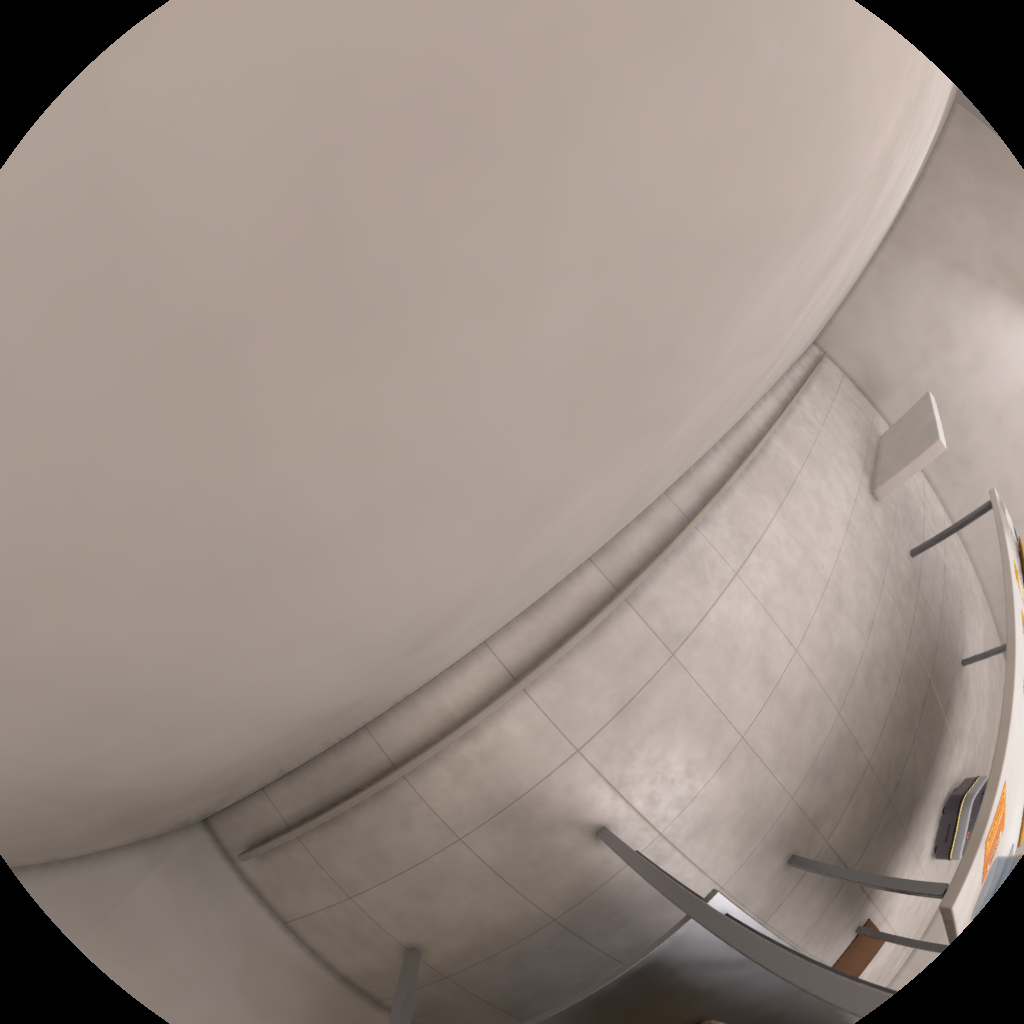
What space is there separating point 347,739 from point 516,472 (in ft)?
3.111

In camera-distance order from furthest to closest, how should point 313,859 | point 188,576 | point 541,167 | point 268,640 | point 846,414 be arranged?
point 846,414, point 313,859, point 268,640, point 188,576, point 541,167

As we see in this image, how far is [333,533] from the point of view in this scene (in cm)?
12.5

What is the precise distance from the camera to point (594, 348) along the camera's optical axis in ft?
0.485

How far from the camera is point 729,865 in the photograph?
2.130 feet

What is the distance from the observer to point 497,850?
68.2 centimetres

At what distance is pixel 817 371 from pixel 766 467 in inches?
61.52

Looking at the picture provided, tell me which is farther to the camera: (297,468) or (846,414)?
(846,414)

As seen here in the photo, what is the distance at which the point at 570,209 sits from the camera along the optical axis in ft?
0.251

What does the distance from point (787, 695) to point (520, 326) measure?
145.3 centimetres

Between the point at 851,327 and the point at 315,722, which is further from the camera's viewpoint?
the point at 851,327

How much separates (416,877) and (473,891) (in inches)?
6.12

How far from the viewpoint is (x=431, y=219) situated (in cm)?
5.9

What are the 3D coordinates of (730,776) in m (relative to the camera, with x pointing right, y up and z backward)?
(0.681, -0.824, -0.807)

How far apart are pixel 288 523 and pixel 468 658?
909 millimetres

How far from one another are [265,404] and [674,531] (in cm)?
127.0

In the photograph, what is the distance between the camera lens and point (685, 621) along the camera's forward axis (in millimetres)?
1037

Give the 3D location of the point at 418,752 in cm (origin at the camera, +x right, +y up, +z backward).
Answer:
(-23.7, -60.9, -78.4)

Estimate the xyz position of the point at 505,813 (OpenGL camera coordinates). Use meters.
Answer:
(-0.017, -0.778, -0.738)

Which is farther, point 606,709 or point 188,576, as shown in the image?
point 606,709

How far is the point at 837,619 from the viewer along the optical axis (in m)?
1.090

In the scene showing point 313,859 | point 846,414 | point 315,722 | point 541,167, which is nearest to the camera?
point 541,167

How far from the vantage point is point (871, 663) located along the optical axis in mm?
1005
